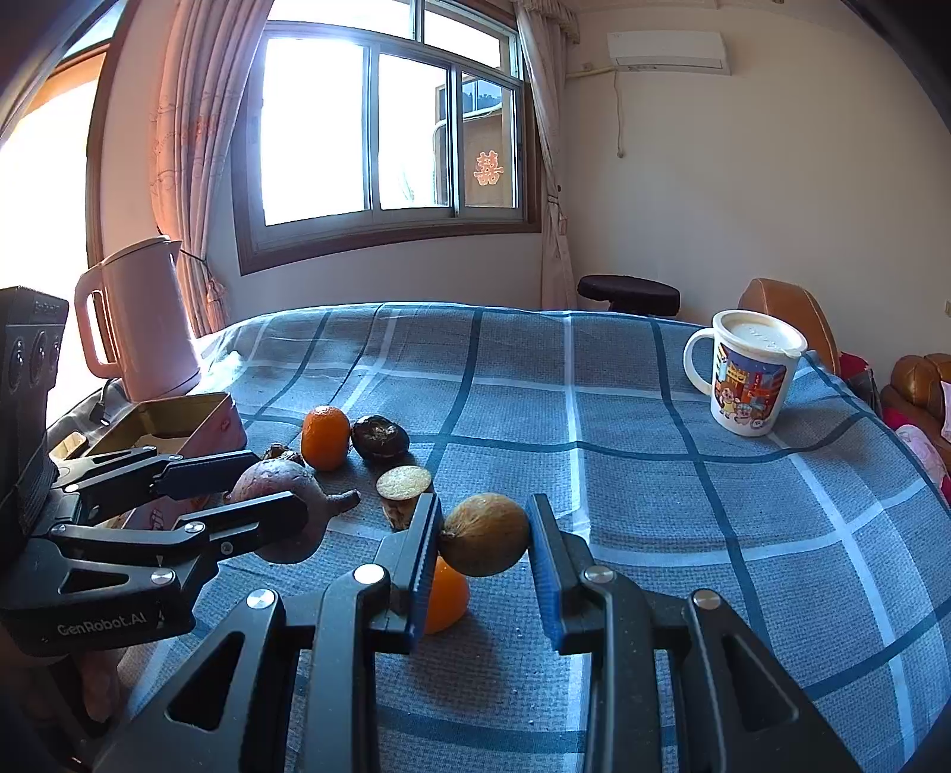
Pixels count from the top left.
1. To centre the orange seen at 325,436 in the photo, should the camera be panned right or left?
left
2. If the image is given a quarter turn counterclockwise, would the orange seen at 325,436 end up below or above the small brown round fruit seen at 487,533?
below
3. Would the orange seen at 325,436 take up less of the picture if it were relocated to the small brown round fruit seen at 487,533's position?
no
